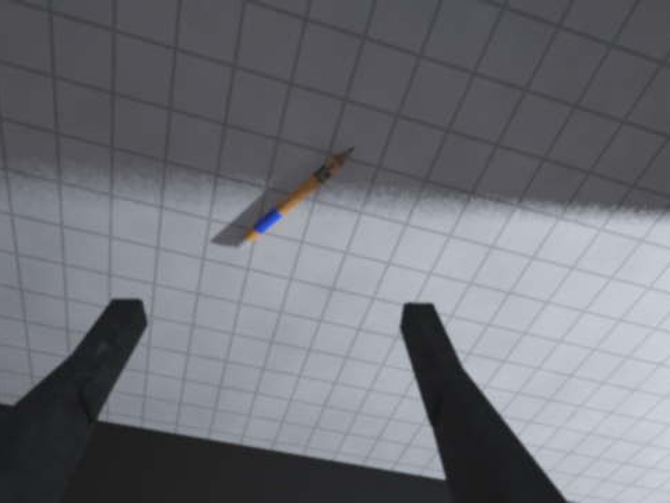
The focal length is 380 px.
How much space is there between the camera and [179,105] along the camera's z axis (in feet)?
0.711

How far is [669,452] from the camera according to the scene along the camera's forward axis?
0.409 m

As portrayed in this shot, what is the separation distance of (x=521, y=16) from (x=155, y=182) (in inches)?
8.95

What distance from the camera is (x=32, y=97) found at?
0.209 meters

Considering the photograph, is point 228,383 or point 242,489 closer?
point 228,383

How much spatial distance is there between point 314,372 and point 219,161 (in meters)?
0.195

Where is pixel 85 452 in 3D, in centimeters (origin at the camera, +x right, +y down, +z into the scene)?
(-36.6, 29.4, 54.0)

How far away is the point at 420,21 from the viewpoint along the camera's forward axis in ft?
0.671

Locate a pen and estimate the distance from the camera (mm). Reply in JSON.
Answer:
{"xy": [292, 200], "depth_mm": 242}

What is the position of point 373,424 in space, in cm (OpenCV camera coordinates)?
(3.5, 16.4, 37.0)

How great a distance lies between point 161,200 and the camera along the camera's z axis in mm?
245

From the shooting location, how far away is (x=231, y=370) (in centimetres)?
32.6

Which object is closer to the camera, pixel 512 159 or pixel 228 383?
pixel 512 159

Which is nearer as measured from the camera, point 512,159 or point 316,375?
point 512,159

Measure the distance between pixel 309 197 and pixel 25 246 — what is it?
20.3 cm

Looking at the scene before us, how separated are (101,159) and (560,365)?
0.385 m

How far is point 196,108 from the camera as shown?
21.8 cm

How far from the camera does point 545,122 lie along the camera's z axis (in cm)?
23.5
